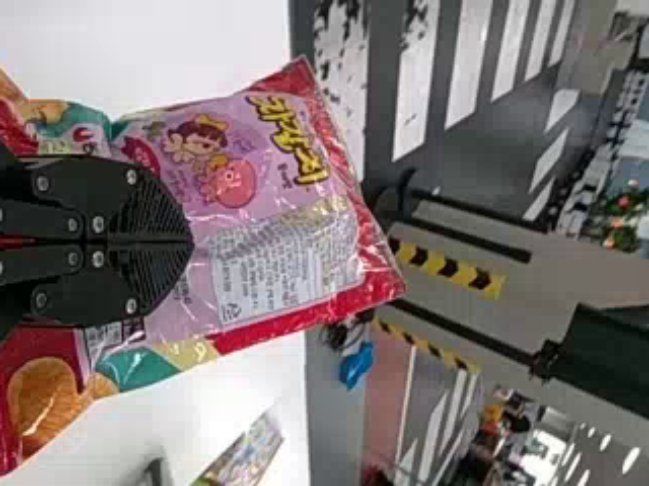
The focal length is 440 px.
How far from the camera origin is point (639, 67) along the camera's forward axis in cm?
1119.6

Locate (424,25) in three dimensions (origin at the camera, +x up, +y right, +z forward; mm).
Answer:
(1203, 551, 2407)

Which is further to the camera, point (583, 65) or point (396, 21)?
point (583, 65)

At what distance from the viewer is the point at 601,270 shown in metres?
2.514

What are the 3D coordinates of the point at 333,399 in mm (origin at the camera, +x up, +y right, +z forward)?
(-1105, 62, 3089)

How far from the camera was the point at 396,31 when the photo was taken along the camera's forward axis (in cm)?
219.4

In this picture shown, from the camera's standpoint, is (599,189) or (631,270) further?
(599,189)

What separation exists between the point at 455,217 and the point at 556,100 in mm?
3988

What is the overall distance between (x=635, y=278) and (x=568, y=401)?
790 millimetres

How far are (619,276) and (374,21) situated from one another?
1932 millimetres

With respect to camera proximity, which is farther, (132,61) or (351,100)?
(351,100)

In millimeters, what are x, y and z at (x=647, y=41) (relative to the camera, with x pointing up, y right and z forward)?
(4860, 7768, 10483)

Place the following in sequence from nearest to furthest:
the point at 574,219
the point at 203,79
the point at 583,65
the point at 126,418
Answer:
the point at 203,79 → the point at 126,418 → the point at 583,65 → the point at 574,219

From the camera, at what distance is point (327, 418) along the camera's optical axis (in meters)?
3.116

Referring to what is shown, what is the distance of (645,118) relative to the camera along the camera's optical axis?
1173.7 centimetres

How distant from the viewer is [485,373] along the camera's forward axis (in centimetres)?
268.0

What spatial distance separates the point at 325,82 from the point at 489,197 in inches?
135.41

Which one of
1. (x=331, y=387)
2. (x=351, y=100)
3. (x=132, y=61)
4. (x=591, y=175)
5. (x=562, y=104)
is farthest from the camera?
(x=591, y=175)

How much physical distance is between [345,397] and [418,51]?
2.386 m

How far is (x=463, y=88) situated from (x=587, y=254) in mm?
1415

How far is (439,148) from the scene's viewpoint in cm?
316.8

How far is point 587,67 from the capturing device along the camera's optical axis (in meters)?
5.521

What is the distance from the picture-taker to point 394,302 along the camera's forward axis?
1.849 metres
